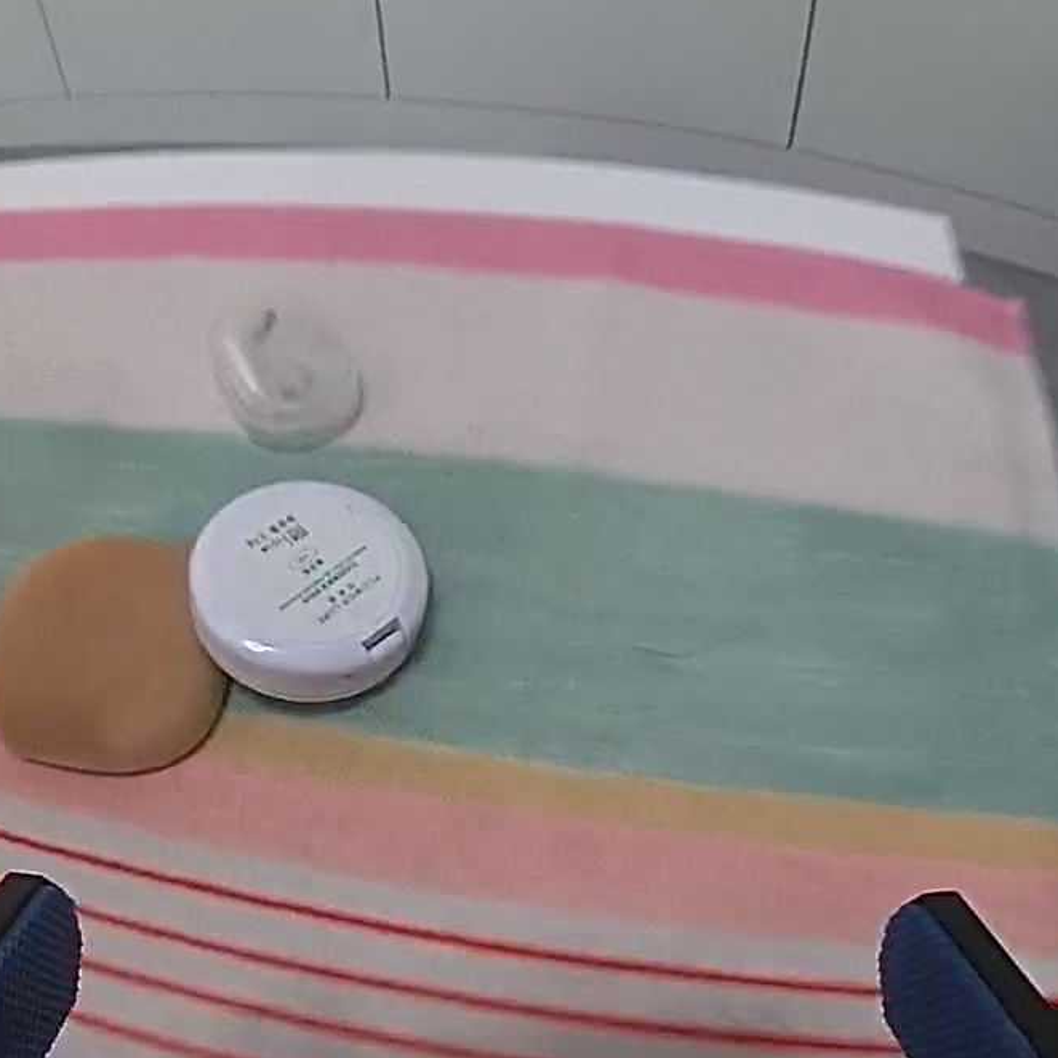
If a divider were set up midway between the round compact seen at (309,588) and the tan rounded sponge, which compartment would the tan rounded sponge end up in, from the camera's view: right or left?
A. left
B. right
A
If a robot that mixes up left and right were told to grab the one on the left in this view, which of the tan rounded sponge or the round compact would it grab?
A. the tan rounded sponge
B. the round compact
B
